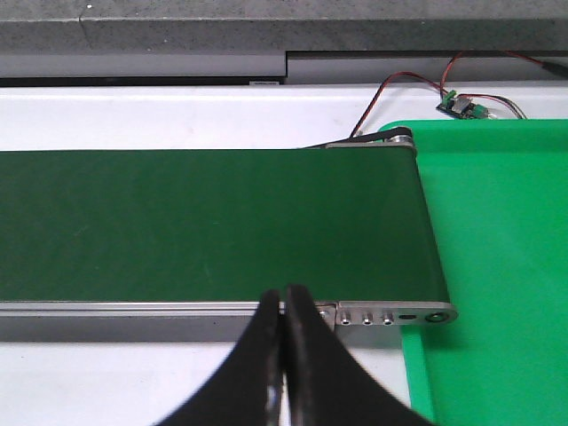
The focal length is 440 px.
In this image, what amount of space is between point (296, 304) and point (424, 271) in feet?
0.747

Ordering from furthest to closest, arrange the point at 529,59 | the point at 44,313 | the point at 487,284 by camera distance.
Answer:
the point at 529,59, the point at 487,284, the point at 44,313

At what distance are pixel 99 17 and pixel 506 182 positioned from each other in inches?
18.38

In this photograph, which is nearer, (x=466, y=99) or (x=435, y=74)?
(x=466, y=99)

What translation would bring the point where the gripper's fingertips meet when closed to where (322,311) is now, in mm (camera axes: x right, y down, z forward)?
(25, 42, 180)

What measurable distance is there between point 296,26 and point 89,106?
268 mm

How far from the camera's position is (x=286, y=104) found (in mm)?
533

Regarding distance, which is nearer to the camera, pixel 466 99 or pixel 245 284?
pixel 245 284

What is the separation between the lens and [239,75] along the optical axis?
56.2cm

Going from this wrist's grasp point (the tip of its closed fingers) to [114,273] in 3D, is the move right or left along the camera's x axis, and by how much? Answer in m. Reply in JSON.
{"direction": "left", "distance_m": 0.122}

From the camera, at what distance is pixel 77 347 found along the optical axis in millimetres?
349

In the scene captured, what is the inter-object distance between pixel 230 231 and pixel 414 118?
28.6cm

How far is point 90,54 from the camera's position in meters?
0.529

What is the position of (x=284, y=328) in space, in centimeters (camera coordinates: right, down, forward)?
(0.1, 2.6, 9.1)

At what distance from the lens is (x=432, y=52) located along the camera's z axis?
0.522 meters

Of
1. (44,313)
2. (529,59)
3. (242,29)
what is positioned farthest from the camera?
(529,59)

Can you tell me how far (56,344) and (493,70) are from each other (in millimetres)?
553

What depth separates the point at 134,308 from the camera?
0.300 m

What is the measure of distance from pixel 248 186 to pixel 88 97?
0.307 meters

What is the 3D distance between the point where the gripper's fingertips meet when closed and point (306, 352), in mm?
36

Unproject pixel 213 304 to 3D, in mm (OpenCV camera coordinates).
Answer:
(-46, 70, 299)

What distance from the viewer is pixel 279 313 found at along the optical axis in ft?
0.315

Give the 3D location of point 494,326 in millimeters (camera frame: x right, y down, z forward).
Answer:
(167, 96, 344)

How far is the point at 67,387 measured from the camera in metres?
0.329

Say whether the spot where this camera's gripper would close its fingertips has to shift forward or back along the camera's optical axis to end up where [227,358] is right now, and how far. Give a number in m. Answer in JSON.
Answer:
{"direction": "back", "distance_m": 0.037}

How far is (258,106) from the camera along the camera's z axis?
1.741 ft

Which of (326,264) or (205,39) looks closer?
(326,264)
